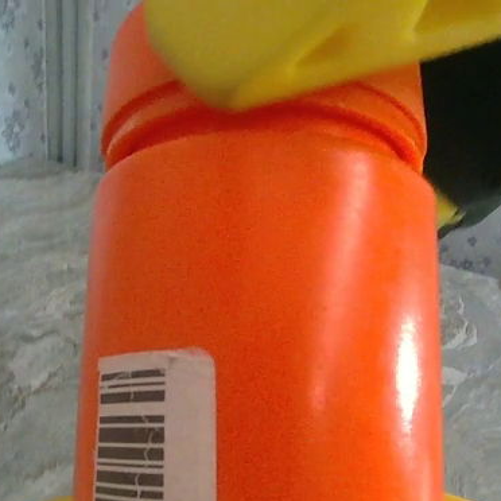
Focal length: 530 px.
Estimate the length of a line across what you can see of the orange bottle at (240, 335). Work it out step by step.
Real size ≈ 4.5 cm
Endpoints: (85, 326), (438, 347)
Apparent size = √((438 - 85)² + (347 - 326)²) = 354 px
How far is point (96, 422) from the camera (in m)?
0.061
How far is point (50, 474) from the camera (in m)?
0.261
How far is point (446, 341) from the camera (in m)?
0.447
